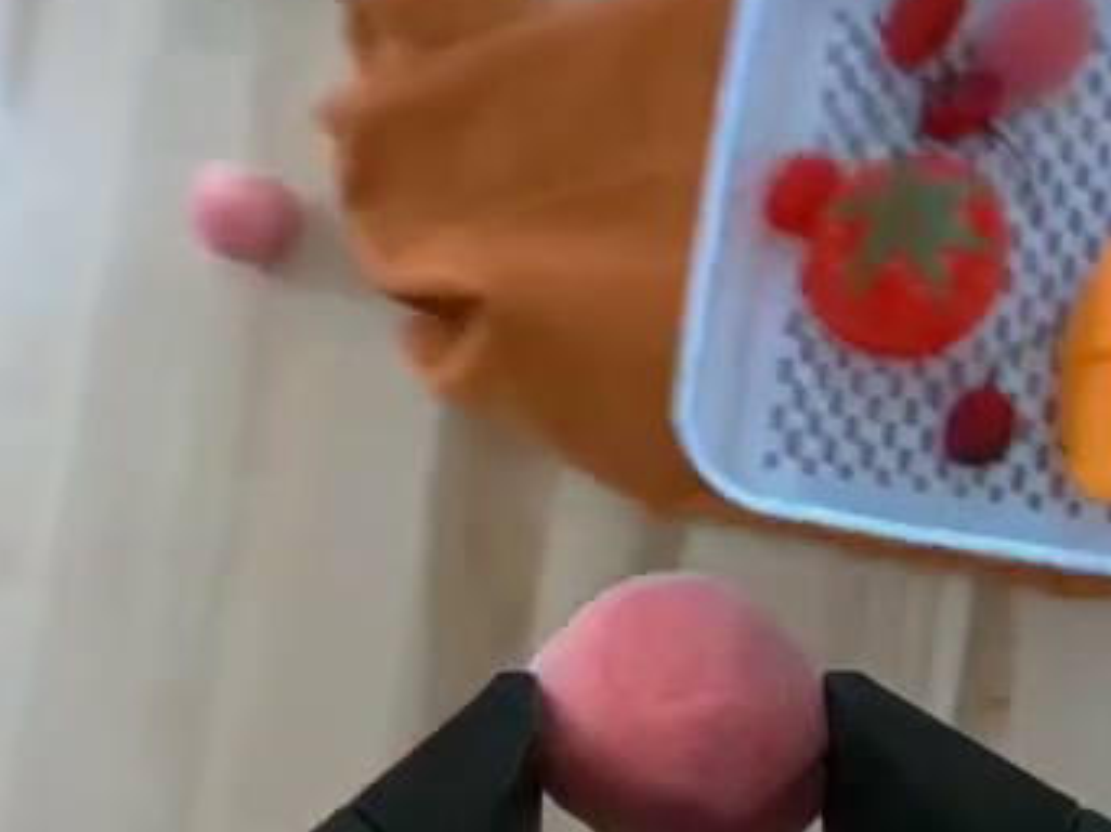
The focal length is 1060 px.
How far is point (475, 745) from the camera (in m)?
0.087
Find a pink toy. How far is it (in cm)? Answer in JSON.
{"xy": [1031, 43], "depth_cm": 30.4}
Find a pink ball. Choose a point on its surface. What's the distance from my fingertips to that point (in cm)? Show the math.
Where the fingertips would meet: pixel (698, 729), depth ≈ 11.0 cm
Pink ball: pixel (683, 687), depth ≈ 9.8 cm
Ahead = object depth - fingertip depth = 9.8 - 11.0 = -1.2 cm
Right of the fingertips ≈ -0.2 cm
Down from the fingertips ≈ -0.6 cm
Distance = sqrt(ahead^2 + right^2 + down^2) = sqrt((-1.2)^2 + (-0.2)^2 + (-0.6)^2) = 1.4 cm
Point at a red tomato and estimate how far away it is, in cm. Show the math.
Location: (907, 258)
Opposite edges: (807, 255), (1008, 255)
Span in pixels = 1008 - 807 = 201 px
True span ≈ 5.2 cm
Depth = focal length * true span / span in pixels = 1060 * 5.2 / 201 = 27.4 cm
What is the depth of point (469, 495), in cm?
34.9
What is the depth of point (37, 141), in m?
0.382
